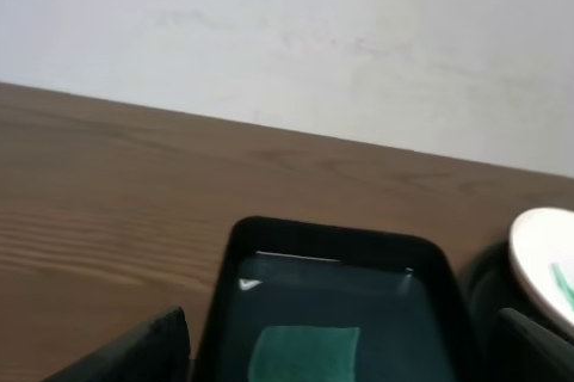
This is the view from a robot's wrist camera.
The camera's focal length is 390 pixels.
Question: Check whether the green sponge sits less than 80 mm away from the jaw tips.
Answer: no

